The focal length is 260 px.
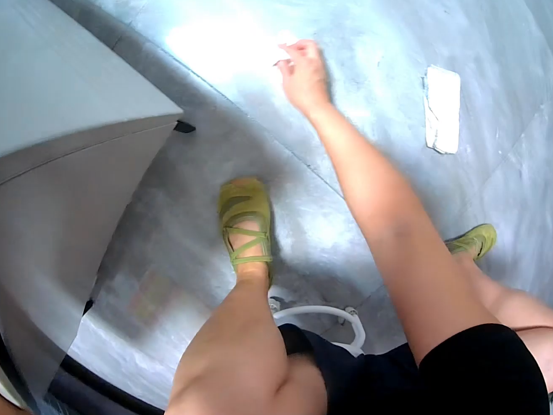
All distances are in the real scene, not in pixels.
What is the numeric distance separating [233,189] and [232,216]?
0.169 ft

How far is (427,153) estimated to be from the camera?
0.45 metres

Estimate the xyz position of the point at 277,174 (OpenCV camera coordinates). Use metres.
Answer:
(0.002, -0.060, 0.473)

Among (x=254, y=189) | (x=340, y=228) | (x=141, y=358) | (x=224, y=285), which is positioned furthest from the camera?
(x=141, y=358)

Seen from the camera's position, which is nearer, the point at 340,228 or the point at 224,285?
the point at 340,228

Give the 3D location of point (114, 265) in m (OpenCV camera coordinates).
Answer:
(-0.435, 0.148, 0.575)

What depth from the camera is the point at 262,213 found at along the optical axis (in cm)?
45.7

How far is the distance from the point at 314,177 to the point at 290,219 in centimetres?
9.4

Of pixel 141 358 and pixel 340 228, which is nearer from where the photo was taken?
pixel 340 228

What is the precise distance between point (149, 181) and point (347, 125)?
0.39m

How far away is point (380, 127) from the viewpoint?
1.415 feet

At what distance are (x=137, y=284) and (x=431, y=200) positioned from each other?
0.75 m

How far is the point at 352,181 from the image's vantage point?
0.31 metres

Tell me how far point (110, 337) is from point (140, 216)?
1.827ft

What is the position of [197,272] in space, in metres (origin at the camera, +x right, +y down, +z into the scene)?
(-0.184, 0.149, 0.561)

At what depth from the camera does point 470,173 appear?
18.02 inches

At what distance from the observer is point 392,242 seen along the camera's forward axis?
0.835 feet

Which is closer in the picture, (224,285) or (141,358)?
(224,285)

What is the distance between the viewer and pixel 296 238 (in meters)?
0.52

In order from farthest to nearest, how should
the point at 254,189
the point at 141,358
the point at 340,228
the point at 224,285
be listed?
the point at 141,358 → the point at 224,285 → the point at 340,228 → the point at 254,189

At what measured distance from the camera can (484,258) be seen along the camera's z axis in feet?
1.82

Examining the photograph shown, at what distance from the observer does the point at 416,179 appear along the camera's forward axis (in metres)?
0.47

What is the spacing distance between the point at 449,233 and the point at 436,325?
1.462 ft
